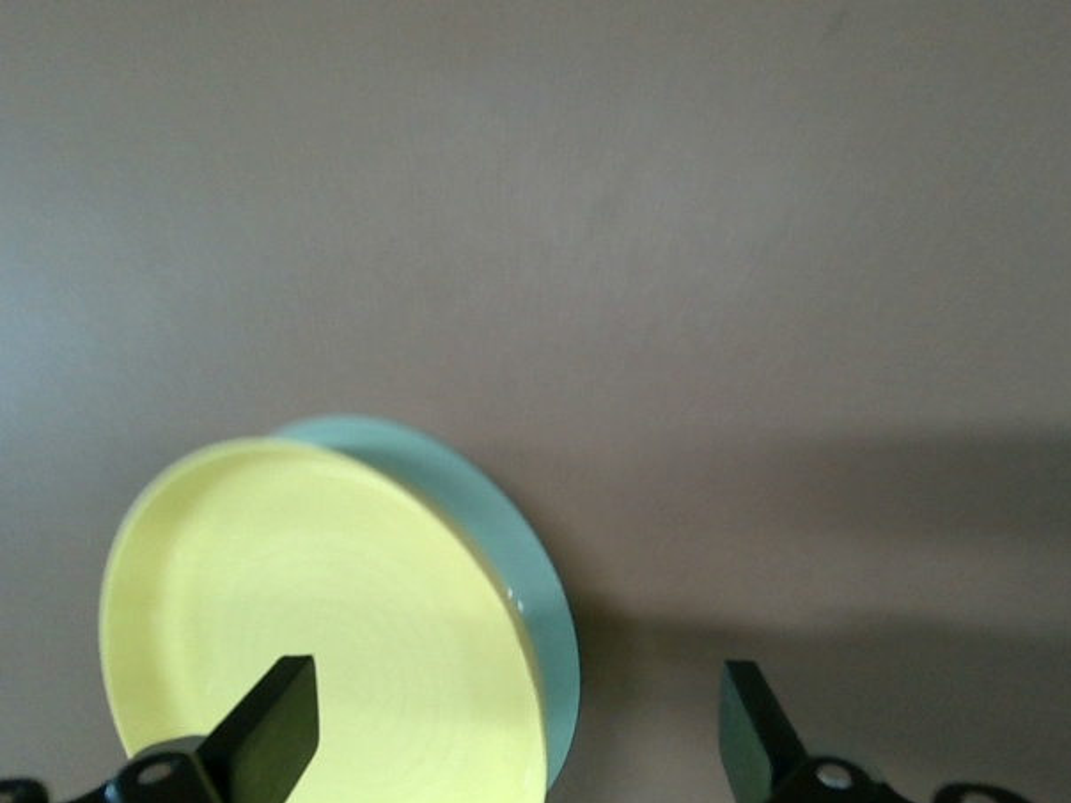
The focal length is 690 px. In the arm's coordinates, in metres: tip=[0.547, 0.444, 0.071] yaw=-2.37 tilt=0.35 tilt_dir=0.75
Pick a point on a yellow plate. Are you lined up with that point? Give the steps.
Yellow plate: pixel (266, 550)
Going straight down, the gripper lands at: (616, 577)
Offset right in the image: about -0.134 m
Offset up in the image: about 0.003 m
Image right, in the arm's axes = (cos(yaw), sin(yaw)) = (cos(-2.37), sin(-2.37)) = (-0.717, -0.697)
Image up, in the arm's axes = (-sin(yaw), cos(yaw)) = (0.697, -0.717)
Move = offset right * image right + offset up * image up = -0.134 * (-0.717, -0.697) + 0.003 * (0.697, -0.717) = (0.098, 0.091) m
Target = tip + move = (0.547, 0.444) + (0.098, 0.091) = (0.645, 0.535) m
Distance to move = sqrt(0.098^2 + 0.091^2) = 0.134 m
Lined up (within 0.02 m)? 0.134 >= 0.02, so no
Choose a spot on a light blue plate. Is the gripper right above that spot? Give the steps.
Light blue plate: pixel (415, 459)
Going straight down, the gripper lands at: (616, 577)
Offset right in the image: about -0.075 m
Offset up in the image: about 0.039 m
Image right, in the arm's axes = (cos(yaw), sin(yaw)) = (cos(-2.37), sin(-2.37)) = (-0.717, -0.697)
Image up, in the arm's axes = (-sin(yaw), cos(yaw)) = (0.697, -0.717)
Move = offset right * image right + offset up * image up = -0.075 * (-0.717, -0.697) + 0.039 * (0.697, -0.717) = (0.081, 0.024) m
Target = tip + move = (0.547, 0.444) + (0.081, 0.024) = (0.628, 0.468) m
Distance to move = sqrt(0.081^2 + 0.024^2) = 0.084 m
Lined up (within 0.02 m)? 0.084 >= 0.02, so no
